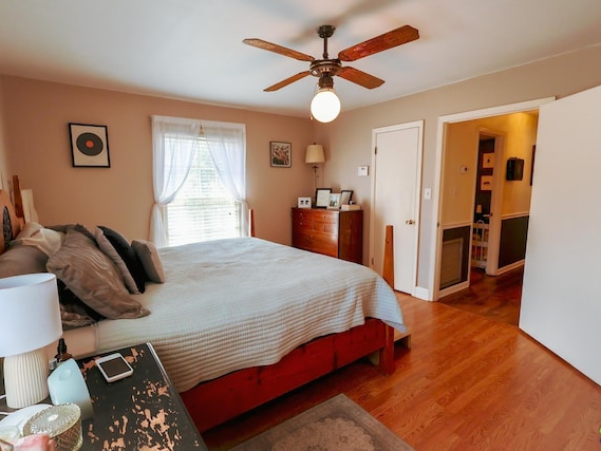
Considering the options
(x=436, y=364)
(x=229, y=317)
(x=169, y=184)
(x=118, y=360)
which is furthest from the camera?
(x=169, y=184)

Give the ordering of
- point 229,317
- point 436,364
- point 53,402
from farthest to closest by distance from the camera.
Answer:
1. point 436,364
2. point 229,317
3. point 53,402

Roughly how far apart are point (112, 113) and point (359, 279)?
3.16 meters

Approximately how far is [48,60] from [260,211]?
278 cm

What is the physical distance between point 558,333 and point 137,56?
3970 mm

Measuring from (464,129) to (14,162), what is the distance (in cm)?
473

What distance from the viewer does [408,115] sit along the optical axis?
148 inches

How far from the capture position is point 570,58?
100 inches

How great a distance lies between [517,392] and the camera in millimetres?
2099

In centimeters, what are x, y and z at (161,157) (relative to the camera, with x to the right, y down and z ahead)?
(-165, -80, 370)

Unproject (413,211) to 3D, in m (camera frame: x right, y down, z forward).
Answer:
(1.34, -0.16, 3.80)

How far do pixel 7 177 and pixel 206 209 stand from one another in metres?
1.98

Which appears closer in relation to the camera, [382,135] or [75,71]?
[75,71]

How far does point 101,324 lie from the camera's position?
55.4 inches

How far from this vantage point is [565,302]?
2.46 meters

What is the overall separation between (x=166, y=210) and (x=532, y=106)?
3.90m

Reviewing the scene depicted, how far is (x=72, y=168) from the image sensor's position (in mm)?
3246

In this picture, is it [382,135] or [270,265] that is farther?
[382,135]

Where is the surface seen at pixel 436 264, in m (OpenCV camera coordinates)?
(1.55, 0.45, 3.64)

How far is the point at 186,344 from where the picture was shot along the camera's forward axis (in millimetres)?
1449

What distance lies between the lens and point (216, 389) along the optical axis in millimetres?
1566

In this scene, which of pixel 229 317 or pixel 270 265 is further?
pixel 270 265

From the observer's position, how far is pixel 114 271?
1730mm
